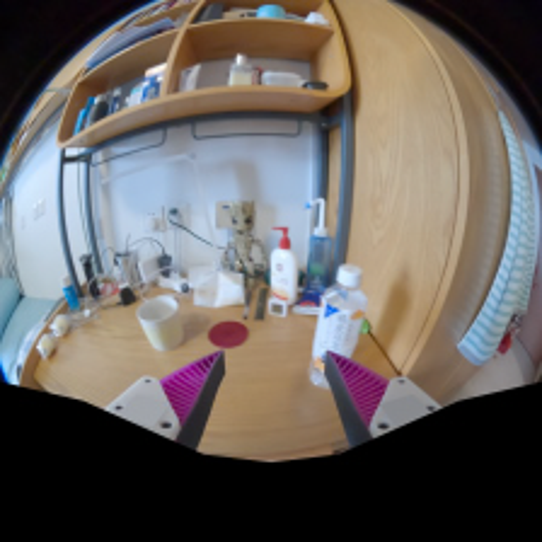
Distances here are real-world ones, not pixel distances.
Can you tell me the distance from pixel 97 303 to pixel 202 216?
45.6 centimetres

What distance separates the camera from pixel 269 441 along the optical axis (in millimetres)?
233

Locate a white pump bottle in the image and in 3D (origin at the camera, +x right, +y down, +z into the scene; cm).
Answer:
[284,269], at (2.7, 0.0, 48.7)

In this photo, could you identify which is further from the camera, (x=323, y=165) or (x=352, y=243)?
(x=323, y=165)

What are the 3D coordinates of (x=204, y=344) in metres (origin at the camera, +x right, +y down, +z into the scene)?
(-0.146, 0.161, 0.418)

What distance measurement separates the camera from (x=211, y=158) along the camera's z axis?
0.56 m

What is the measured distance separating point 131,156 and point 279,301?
662mm

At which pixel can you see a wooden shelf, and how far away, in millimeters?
(214, 102), 373 millimeters

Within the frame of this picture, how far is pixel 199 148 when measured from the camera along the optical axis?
1.769 feet

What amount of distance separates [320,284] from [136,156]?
0.72 meters

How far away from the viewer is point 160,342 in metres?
0.38

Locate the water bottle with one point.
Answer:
(342, 323)

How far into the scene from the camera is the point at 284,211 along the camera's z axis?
65.9 cm

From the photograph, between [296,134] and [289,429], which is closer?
[289,429]

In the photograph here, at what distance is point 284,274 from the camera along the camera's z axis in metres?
0.49

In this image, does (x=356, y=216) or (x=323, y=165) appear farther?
(x=323, y=165)

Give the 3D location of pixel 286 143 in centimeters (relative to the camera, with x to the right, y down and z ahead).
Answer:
(4.4, -38.9, 57.0)

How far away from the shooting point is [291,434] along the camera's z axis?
244 millimetres

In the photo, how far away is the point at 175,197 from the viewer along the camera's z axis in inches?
23.23

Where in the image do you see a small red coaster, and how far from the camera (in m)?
(228, 335), 0.448 m

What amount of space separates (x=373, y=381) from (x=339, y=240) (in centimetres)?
47.8

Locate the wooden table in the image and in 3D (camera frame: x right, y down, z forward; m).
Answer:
(255, 407), at (-0.028, 0.225, 0.290)

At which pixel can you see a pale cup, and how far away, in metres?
(160, 323), 0.354 metres
